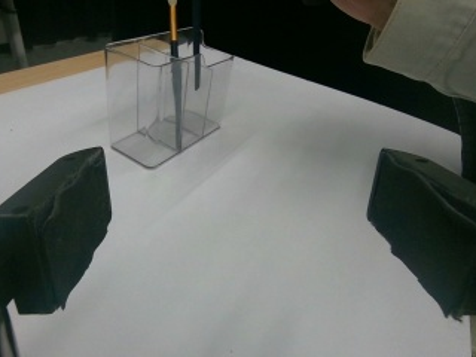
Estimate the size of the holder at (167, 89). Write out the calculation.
Physical size ≈ 12.4 cm
Opposite edges: (166, 33), (176, 153)
Size in the image = √((176 − 166)² + (153 − 33)²) = 120 px
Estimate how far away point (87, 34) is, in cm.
246.7
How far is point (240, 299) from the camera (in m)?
0.22
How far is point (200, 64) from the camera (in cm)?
29.5
